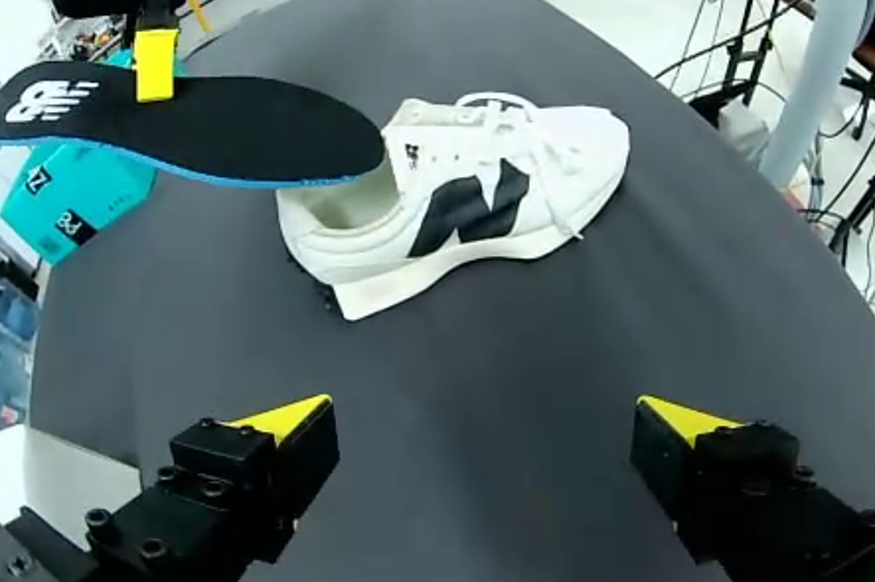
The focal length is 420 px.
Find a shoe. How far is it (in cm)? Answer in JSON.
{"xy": [500, 176], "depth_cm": 28.8}
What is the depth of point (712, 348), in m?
0.268
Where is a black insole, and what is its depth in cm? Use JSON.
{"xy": [228, 129], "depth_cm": 18.1}
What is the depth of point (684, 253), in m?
0.315
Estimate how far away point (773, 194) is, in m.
0.338
